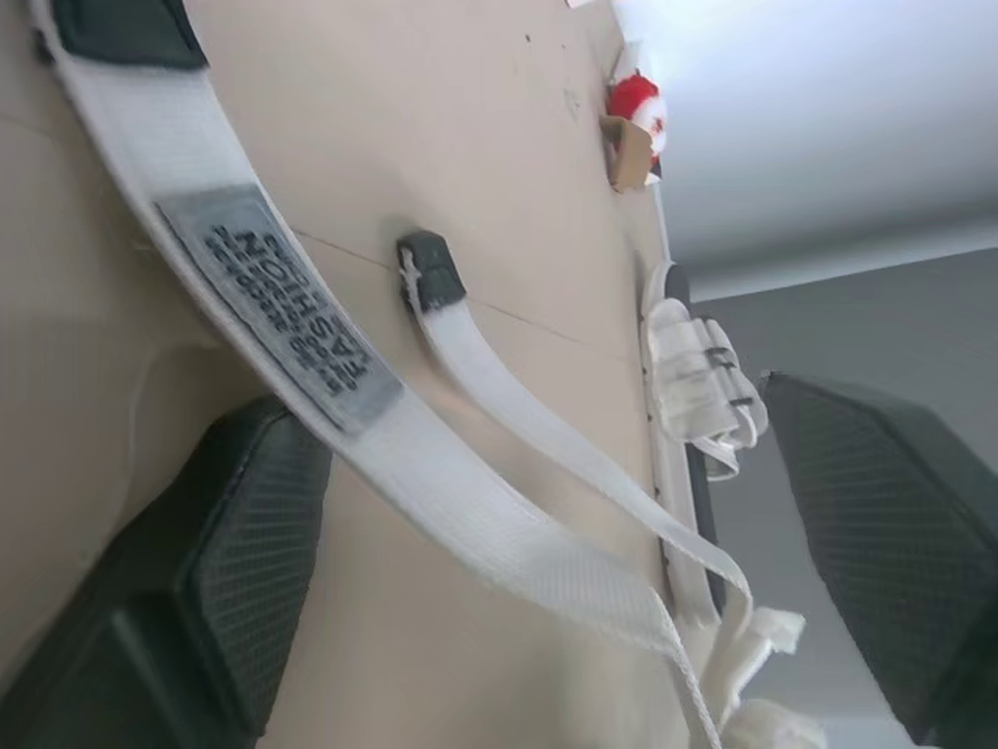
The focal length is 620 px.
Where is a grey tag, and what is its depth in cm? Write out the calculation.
Position in the image: (230, 234)
Edge pixels: (201, 192), (369, 421)
Apparent span = sqrt((369 - 201)**2 + (421 - 192)**2) = 284 px
Real span ~ 3.6 cm
Distance = focal length * real span / apparent span = 620 * 3.6 / 284 = 7.9 cm
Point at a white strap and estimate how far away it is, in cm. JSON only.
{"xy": [158, 124], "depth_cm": 7.5}
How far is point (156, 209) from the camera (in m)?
0.07
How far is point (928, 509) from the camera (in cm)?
6.4
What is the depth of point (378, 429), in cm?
8.5
